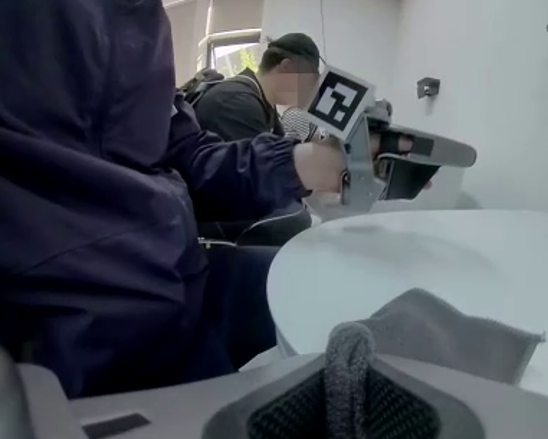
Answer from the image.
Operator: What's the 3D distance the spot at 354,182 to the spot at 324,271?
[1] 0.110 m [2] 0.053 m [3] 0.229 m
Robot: 1
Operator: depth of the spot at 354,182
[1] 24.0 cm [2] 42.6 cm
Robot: 1
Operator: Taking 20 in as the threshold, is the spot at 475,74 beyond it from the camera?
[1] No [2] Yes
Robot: 2
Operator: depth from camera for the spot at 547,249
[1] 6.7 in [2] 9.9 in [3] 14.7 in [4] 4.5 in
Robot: 1
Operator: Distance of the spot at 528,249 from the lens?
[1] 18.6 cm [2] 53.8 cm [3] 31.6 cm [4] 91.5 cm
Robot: 1
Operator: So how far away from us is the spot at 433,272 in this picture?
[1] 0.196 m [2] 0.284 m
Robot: 1
